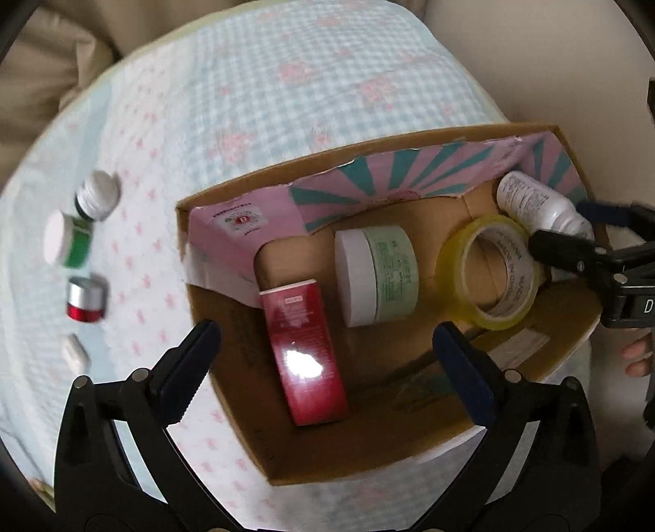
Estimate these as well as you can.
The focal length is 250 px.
How far into the scene is pixel 315,385, counting from the camera? (Unit: mm) No need to be exact.
167 mm
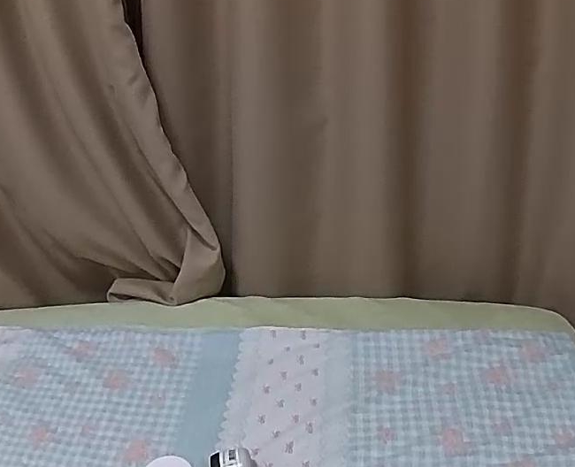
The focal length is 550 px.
How far into the scene is pixel 87,397, counting from the camera? (Unit: mm) No need to be exact.
788 mm
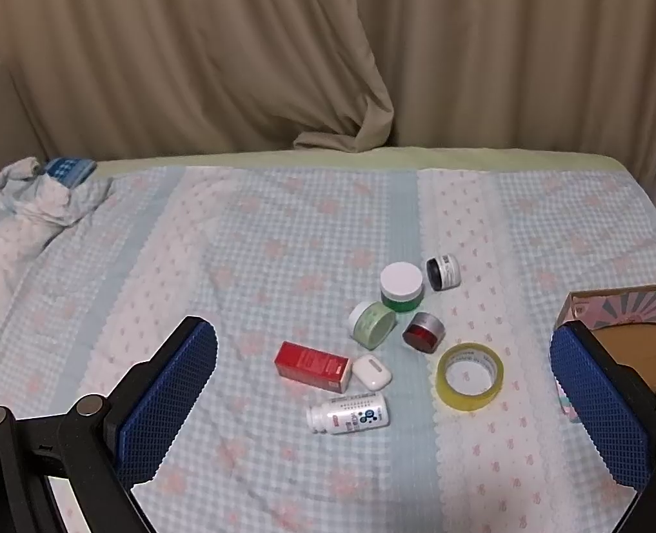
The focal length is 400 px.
How far into the scene is pixel 188,113, counting from the camera? (Unit: mm) No need to be exact.
924 mm
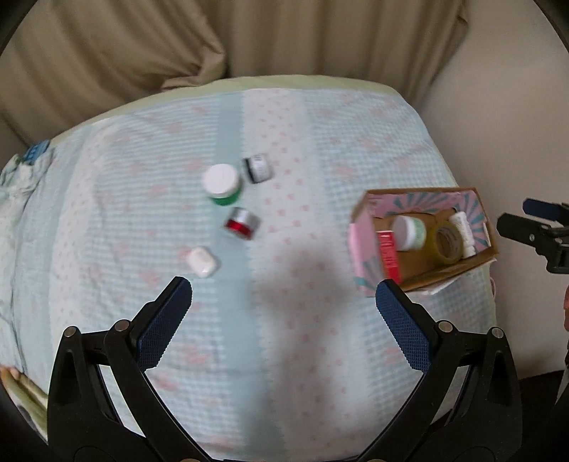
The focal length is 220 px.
How far into the scene is pixel 389,309, counting from the camera? (Unit: mm) No need to be exact.
93 mm
